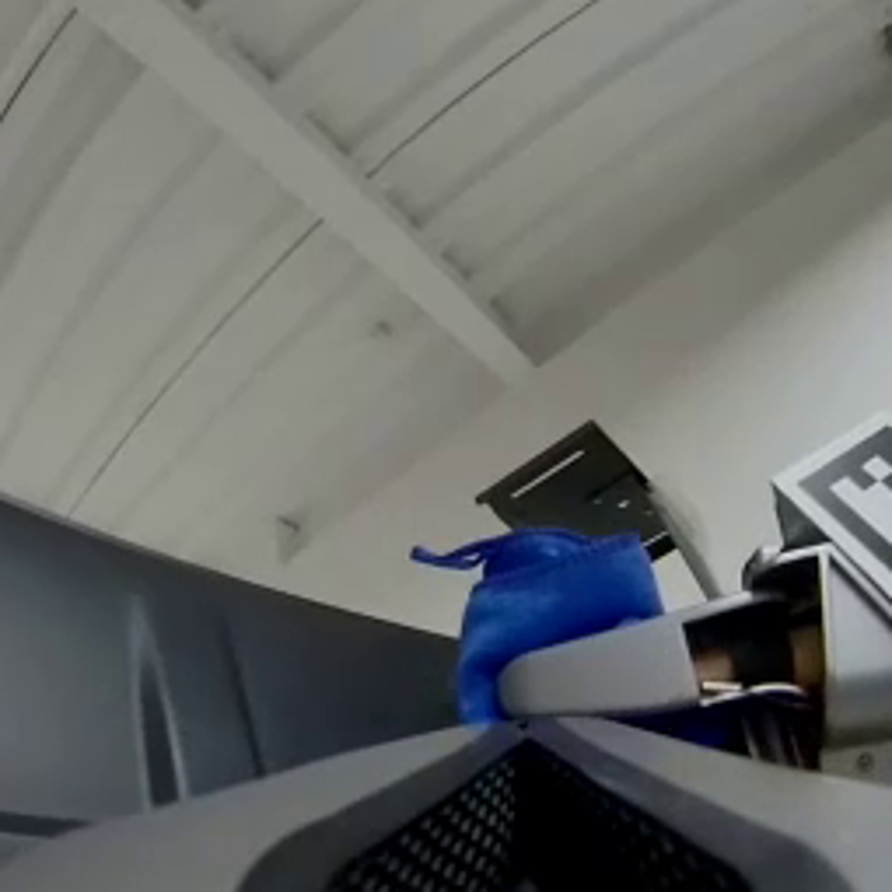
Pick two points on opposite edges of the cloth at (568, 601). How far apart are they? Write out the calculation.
Physical span ≈ 8.0 cm
Edges: (459, 634), (654, 577)
Span in the image = √((654 - 459)² + (634 - 577)²) = 203 px
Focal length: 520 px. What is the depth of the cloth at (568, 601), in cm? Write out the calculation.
Distance from the camera = focal length × physical span / span in the image = 520 × 8.0 / 203 = 20.5 cm
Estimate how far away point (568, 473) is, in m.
0.407
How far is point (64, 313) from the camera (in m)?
1.088
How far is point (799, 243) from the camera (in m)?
1.237
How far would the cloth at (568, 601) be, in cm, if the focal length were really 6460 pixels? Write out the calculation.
Distance from the camera = focal length × physical span / span in the image = 6460 × 8.0 / 203 = 254.6 cm
